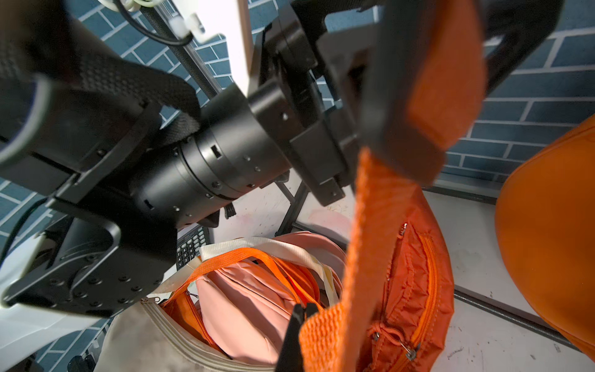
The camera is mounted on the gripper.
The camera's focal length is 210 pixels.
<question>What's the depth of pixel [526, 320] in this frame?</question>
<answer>12.0 inches</answer>
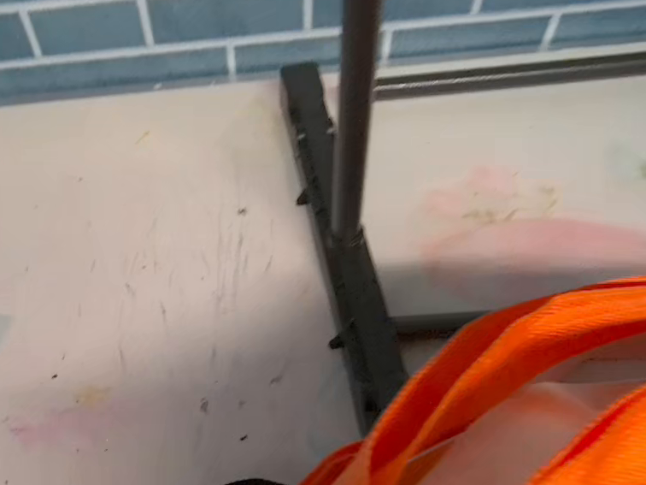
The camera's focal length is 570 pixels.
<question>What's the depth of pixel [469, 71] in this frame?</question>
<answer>18.4 inches</answer>
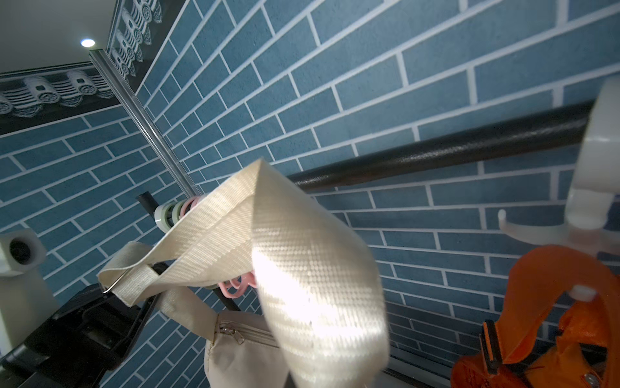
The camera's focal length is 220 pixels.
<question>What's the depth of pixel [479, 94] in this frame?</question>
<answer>9.3 inches</answer>
